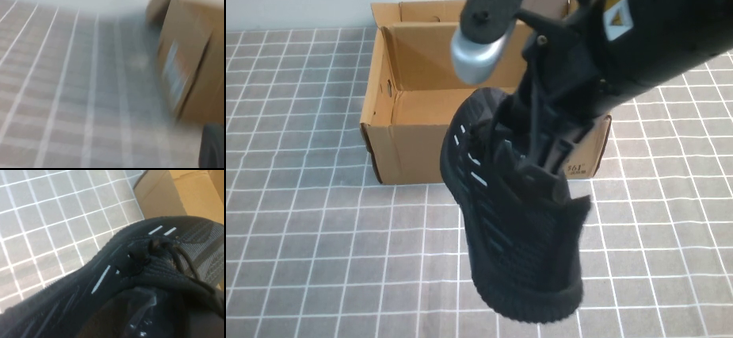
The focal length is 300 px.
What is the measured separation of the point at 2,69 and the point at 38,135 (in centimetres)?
15.8

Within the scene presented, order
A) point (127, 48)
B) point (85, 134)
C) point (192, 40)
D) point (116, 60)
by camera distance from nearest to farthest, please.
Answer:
point (85, 134) < point (192, 40) < point (116, 60) < point (127, 48)

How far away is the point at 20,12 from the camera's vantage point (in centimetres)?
68.3

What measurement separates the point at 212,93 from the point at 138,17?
16.30 inches

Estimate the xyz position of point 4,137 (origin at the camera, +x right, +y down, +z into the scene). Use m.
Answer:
(-0.118, 0.059, 0.335)

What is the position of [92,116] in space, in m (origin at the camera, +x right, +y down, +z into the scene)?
(-0.025, 0.043, 0.401)

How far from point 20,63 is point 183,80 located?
25.5cm

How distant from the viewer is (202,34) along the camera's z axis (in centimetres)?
39.0

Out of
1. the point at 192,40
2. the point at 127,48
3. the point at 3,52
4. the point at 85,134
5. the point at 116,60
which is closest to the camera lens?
the point at 85,134

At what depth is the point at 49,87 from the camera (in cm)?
43.9

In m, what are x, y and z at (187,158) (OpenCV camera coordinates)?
(0.092, 0.091, 0.372)

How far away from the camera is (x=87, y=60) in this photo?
53.8 cm

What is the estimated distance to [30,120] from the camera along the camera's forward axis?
370 mm

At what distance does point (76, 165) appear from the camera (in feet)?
1.058

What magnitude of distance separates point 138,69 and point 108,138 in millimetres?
211

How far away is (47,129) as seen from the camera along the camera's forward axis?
1.181ft

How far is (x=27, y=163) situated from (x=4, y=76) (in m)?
0.174

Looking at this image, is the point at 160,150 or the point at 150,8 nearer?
the point at 160,150

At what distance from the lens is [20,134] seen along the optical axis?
1.128 ft

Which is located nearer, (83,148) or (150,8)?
(83,148)

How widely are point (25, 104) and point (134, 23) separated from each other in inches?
18.02

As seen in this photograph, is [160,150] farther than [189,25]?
No

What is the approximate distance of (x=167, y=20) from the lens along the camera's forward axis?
0.560 m
